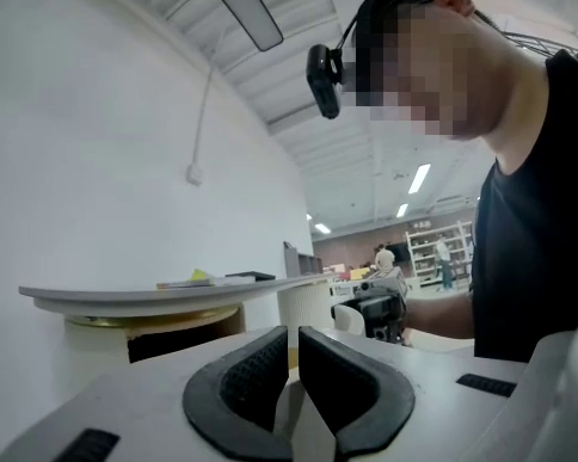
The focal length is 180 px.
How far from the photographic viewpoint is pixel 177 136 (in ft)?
2.76

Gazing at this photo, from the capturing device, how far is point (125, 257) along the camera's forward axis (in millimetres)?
524

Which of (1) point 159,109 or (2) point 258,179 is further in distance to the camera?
(2) point 258,179

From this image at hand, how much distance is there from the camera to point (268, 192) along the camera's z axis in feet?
5.60

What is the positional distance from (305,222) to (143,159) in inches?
83.68

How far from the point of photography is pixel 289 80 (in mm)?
1562

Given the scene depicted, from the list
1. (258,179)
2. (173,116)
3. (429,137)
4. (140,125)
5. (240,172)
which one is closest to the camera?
(140,125)

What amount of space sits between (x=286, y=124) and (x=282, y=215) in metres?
1.10

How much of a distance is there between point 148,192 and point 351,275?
4140 mm

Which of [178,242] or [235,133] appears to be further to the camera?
[235,133]

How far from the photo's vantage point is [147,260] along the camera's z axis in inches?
23.63

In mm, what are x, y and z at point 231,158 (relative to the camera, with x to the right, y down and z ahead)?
(-428, -544, 1264)

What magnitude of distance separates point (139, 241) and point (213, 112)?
3.552ft

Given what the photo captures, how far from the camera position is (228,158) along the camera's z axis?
4.077 feet

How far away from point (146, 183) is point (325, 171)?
302.6 centimetres

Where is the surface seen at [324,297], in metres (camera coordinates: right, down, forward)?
(0.178, 0.338, 0.868)

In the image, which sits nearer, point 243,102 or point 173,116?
point 173,116

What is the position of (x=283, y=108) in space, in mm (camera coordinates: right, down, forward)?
(-64, -1433, 1887)

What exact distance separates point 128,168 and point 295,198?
200.9 centimetres

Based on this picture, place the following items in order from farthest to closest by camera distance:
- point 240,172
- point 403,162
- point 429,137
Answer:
1. point 403,162
2. point 429,137
3. point 240,172

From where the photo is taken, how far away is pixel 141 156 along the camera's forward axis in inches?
25.23

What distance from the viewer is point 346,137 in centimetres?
245.2

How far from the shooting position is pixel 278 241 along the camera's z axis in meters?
1.69
